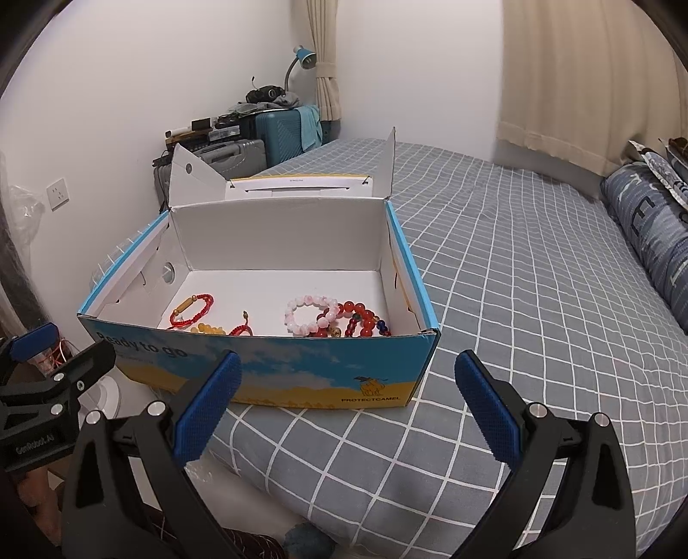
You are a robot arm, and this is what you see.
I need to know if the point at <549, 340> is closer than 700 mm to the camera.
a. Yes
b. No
a

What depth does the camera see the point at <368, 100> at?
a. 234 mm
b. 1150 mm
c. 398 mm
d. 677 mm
b

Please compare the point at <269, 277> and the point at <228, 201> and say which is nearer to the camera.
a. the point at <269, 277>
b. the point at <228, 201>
b

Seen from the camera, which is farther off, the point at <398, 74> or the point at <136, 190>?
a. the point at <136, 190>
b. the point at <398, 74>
b

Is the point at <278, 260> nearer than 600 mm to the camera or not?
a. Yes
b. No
a

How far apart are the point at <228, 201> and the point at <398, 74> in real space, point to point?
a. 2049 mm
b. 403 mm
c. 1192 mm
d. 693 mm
c

